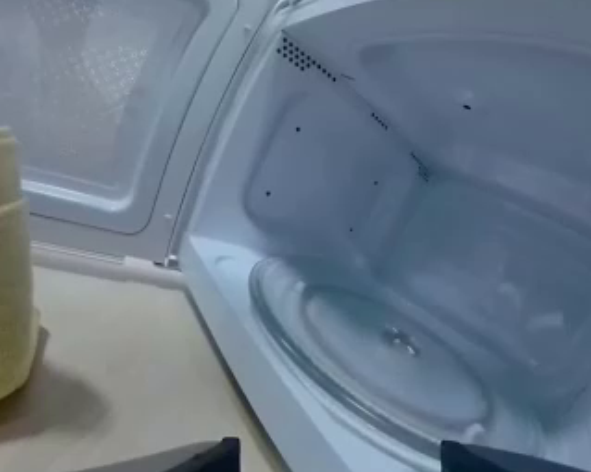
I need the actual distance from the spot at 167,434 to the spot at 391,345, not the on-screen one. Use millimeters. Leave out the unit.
160

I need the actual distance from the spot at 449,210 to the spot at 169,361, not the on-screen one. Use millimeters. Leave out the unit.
350

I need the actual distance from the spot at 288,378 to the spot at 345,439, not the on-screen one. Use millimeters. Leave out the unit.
36

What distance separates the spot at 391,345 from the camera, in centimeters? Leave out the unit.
18.9

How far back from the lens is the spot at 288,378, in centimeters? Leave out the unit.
11.0

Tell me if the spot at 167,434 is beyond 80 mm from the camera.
yes

